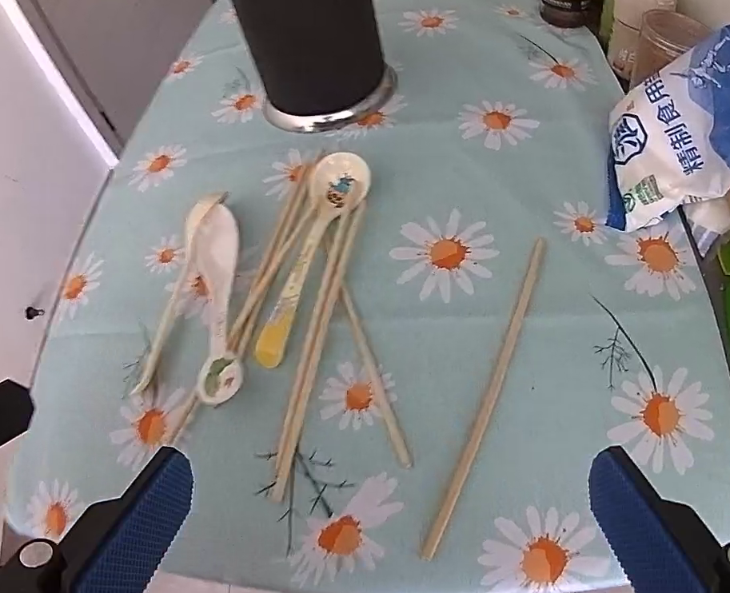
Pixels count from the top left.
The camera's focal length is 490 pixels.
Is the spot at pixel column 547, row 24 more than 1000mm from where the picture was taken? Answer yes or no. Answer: No
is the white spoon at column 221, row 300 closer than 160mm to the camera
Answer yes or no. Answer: No
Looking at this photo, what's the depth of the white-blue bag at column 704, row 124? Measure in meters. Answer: Looks like 0.239m.
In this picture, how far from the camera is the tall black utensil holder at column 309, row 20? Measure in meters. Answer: The tall black utensil holder at column 309, row 20 sits about 0.307m away.
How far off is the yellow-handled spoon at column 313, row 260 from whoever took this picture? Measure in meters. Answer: It's roughly 0.315m from the lens.
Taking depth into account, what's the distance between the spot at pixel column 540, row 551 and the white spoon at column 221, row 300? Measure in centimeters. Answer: Close to 23.2cm.
